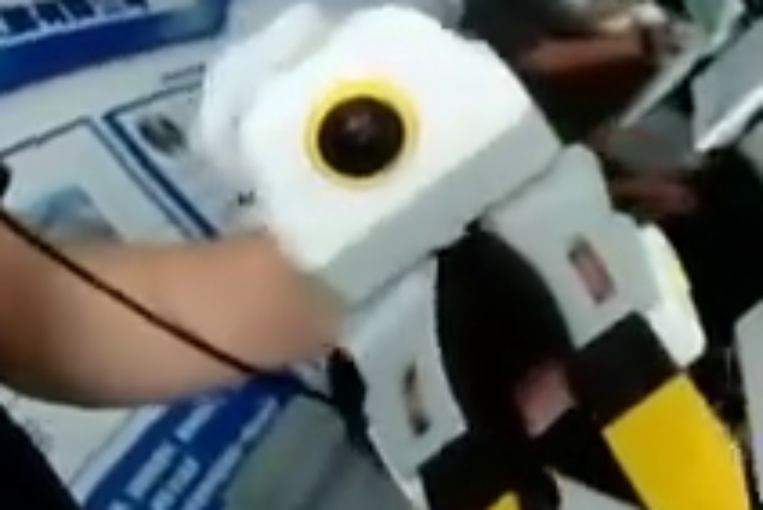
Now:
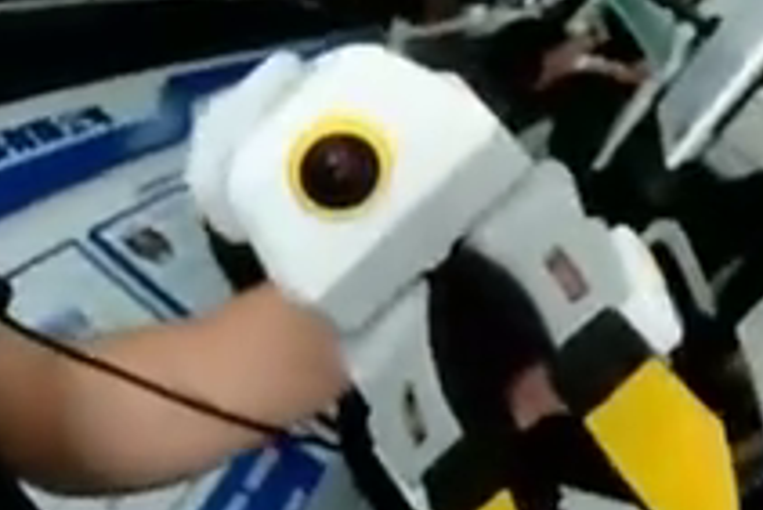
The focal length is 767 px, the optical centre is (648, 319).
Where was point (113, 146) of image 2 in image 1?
[144, 31]
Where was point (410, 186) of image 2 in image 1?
[433, 160]
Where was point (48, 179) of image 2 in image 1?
[73, 55]
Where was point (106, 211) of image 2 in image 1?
[126, 95]
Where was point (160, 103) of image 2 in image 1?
out of view
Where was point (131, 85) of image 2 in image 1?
out of view
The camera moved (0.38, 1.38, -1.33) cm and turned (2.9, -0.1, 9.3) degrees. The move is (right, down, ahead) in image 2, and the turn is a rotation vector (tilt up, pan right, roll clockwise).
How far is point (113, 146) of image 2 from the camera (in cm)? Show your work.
In image 1: (144, 31)
Lens distortion: too large to triangulate
Depth ≈ 175.7 cm
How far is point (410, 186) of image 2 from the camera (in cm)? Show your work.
In image 1: (433, 160)
Lens distortion: too large to triangulate
Depth ≈ 17.7 cm
